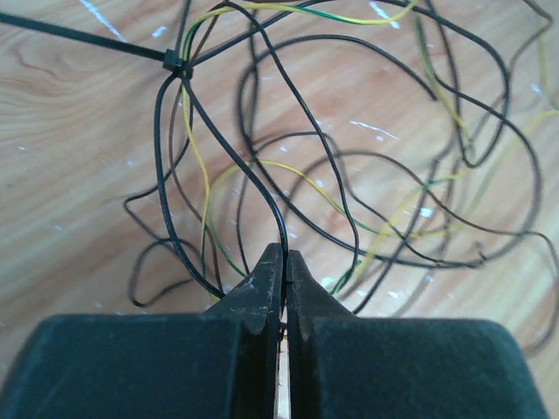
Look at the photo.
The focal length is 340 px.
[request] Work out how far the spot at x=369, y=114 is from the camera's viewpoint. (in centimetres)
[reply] 22.4
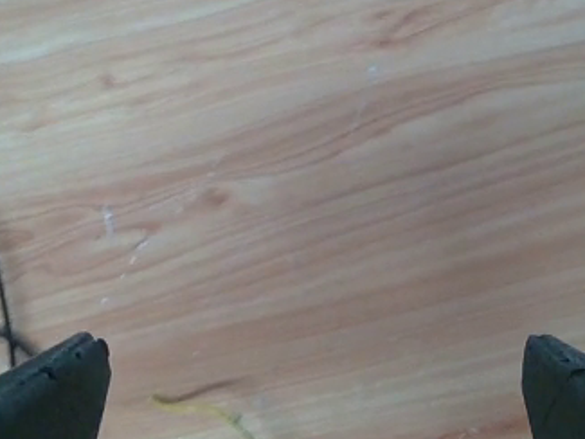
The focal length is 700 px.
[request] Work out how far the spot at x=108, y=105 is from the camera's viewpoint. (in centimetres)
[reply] 31.6
